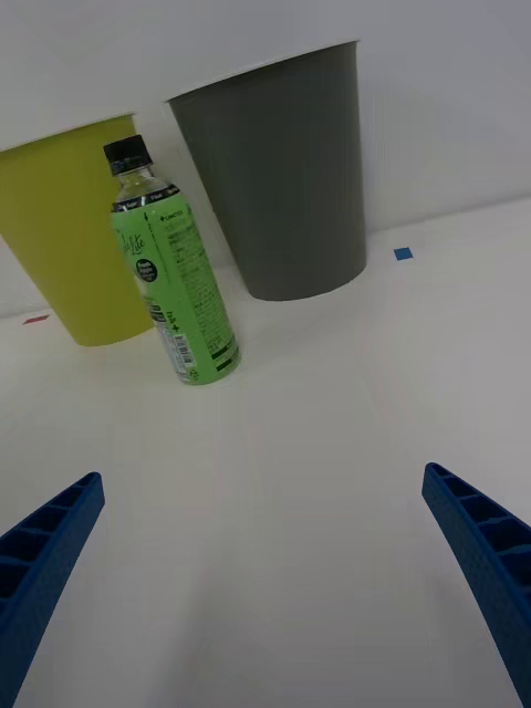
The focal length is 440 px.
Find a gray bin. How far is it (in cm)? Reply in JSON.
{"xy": [282, 166], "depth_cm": 41.7}
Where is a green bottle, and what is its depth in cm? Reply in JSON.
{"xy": [163, 245], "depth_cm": 32.9}
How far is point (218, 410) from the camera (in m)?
0.359
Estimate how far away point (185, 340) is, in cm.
37.1
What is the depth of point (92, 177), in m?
0.437
